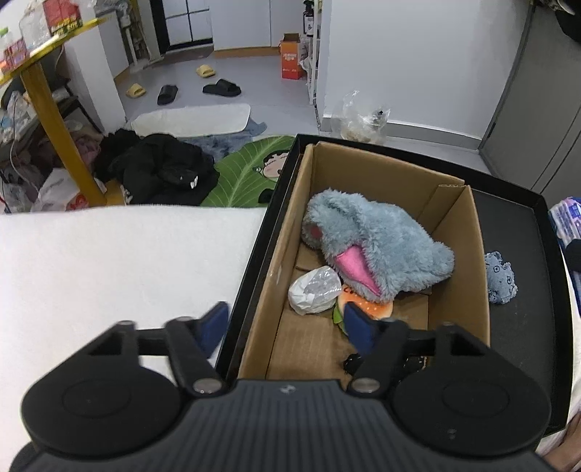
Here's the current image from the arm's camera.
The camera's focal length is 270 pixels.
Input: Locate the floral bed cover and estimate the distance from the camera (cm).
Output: I don't see the floral bed cover anywhere in the frame.
Input: Is an orange carton visible?
Output: yes
Input: Would you say pixel (248,163) is behind pixel (210,322), depth-wise, from the camera's view?
Output: yes
